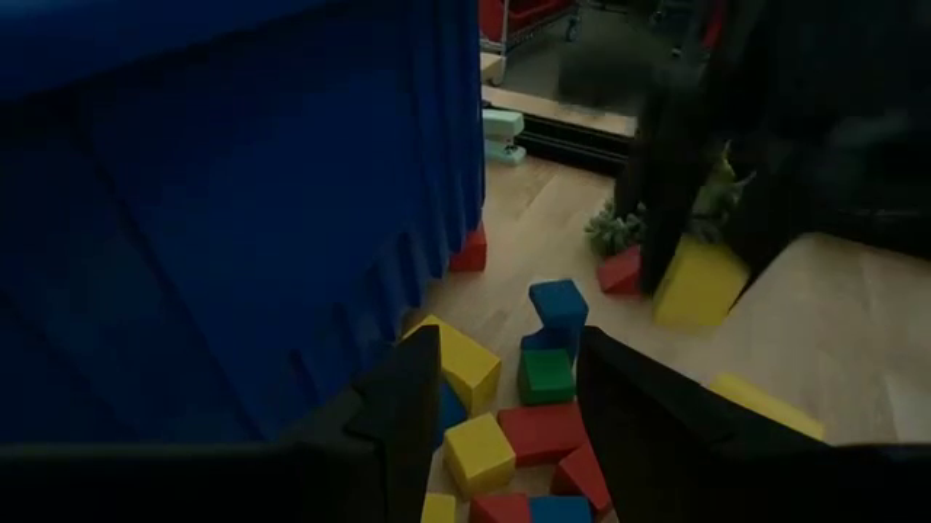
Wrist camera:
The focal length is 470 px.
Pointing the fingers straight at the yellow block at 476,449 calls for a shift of 7 mm to the left and 122 mm down.
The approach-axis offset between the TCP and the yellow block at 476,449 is 105 mm.
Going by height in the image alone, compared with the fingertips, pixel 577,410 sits lower.
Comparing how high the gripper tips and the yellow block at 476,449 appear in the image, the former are higher.
